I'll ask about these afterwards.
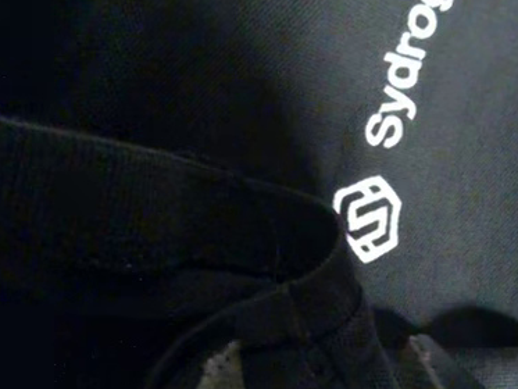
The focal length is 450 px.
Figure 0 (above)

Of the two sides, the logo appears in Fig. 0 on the right.
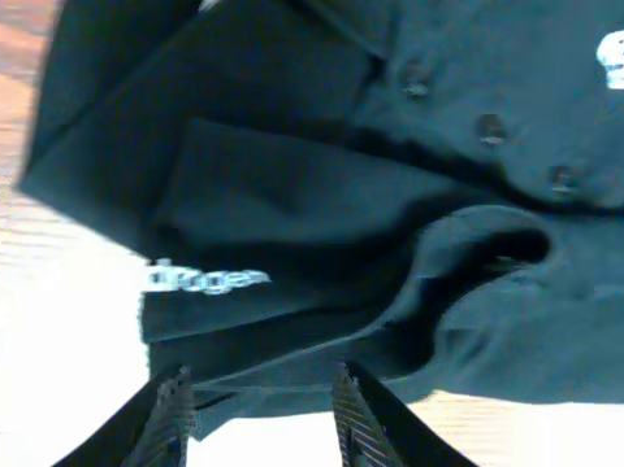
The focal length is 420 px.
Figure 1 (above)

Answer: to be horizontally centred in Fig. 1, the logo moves right.
